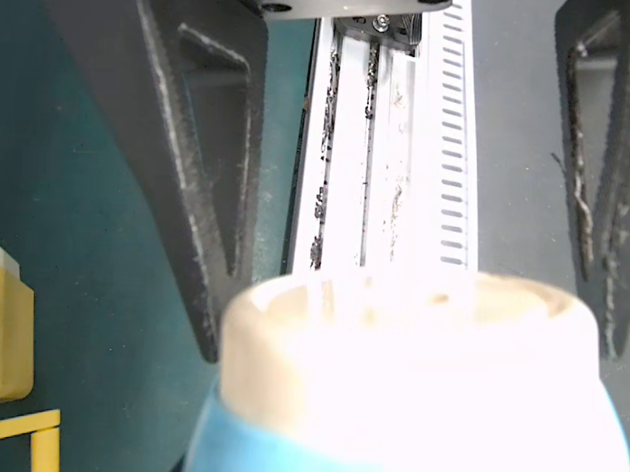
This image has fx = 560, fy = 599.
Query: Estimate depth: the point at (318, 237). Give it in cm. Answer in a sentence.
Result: The camera is separated from the point at (318, 237) by 37.4 cm.
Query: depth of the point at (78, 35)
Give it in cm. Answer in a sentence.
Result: The point at (78, 35) has a depth from the camera of 9.0 cm.
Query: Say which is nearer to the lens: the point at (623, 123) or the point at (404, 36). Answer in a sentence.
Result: Comparing the point at (623, 123) with the point at (404, 36), the nearer to the camera is the point at (623, 123).
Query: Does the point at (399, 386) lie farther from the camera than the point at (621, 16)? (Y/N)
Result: N
